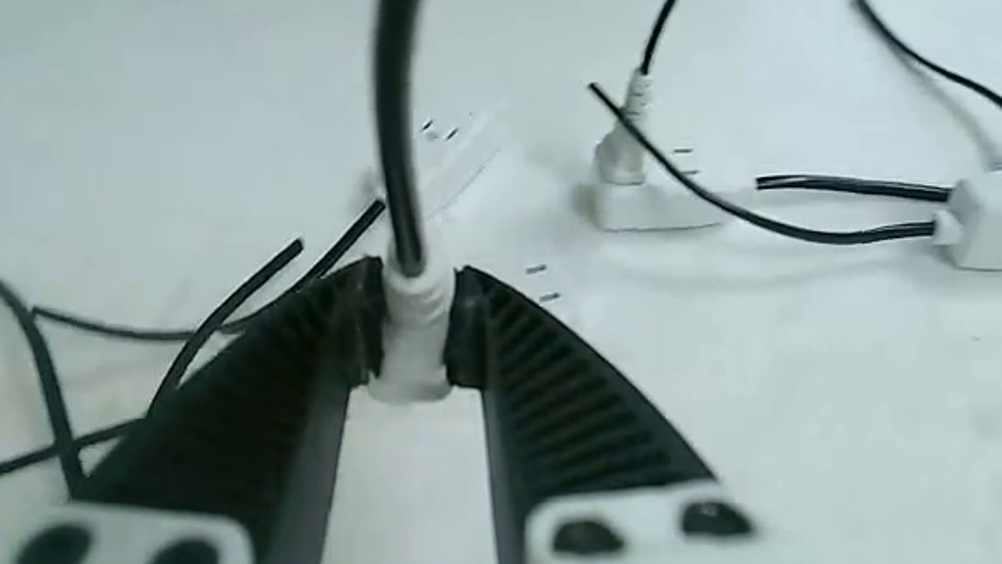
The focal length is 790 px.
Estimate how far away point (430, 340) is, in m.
0.124
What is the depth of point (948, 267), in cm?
26.9
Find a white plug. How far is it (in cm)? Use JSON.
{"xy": [969, 226], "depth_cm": 26.4}
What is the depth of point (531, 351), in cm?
10.8
